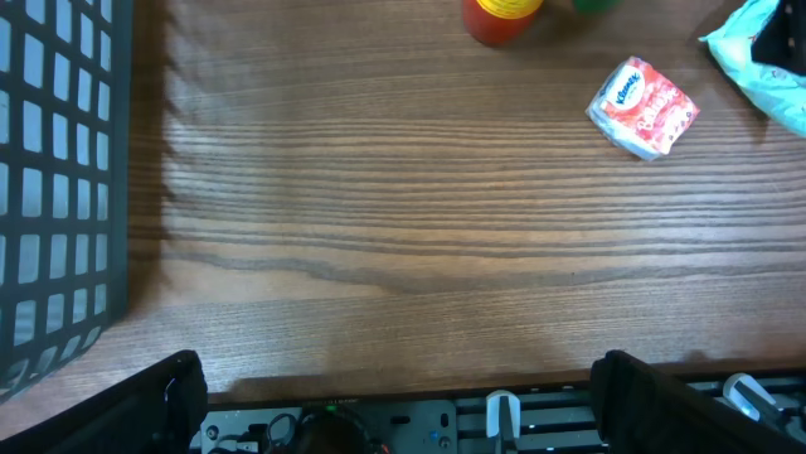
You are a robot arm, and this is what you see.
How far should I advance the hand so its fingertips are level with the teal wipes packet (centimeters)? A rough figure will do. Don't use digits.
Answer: Twenty-seven centimetres
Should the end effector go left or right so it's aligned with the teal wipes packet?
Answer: Right
